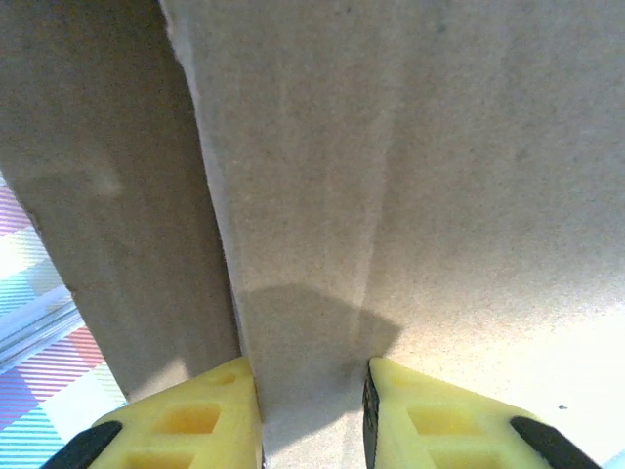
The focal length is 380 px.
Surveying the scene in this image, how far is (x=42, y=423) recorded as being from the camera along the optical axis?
0.636 metres

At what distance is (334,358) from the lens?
0.089 meters

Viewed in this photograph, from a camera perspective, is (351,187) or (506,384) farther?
(506,384)

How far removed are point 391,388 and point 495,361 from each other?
0.174 ft

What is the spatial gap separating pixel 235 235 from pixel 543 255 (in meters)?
0.072

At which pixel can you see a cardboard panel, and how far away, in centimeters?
[391,177], 7.1 centimeters

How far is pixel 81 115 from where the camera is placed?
2.55 inches

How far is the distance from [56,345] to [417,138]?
2.753 feet

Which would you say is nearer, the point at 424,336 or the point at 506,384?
the point at 424,336

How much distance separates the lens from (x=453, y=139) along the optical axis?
2.75 inches

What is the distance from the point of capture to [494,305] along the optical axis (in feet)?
0.318

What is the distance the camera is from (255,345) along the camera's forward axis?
8.0 centimetres

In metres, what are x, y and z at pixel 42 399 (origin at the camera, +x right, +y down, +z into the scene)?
(-0.458, 0.282, 0.656)

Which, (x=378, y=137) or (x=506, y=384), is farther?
(x=506, y=384)

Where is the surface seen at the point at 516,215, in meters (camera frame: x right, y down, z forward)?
(0.045, -0.004, 0.082)

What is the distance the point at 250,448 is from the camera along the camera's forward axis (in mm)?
74

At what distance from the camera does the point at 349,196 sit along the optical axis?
7.1 cm

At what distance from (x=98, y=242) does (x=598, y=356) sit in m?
0.144
